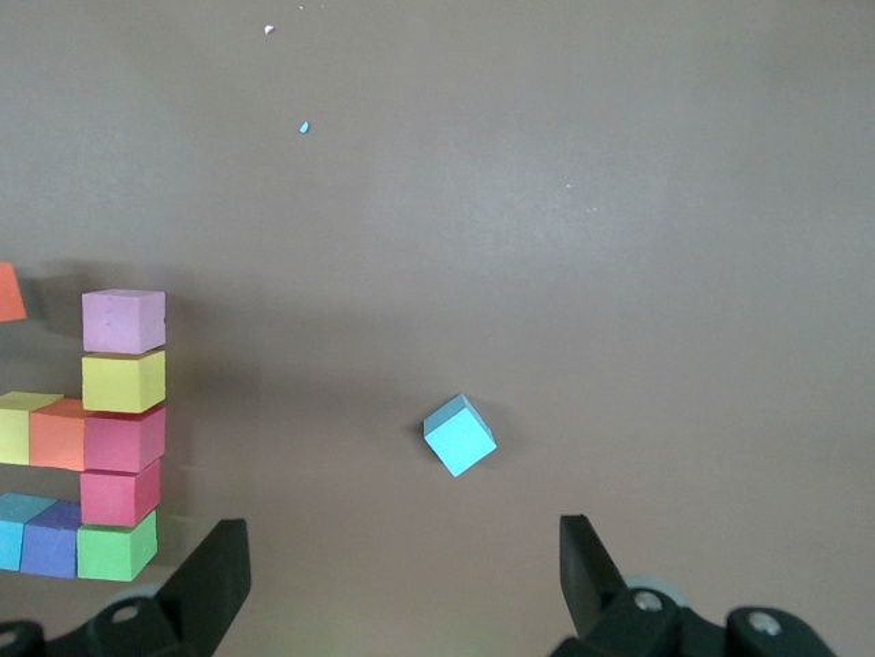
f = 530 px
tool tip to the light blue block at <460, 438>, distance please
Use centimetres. 42.6 cm.
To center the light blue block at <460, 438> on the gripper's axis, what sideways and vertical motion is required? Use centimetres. 3.6 cm to the right; 10.8 cm down.
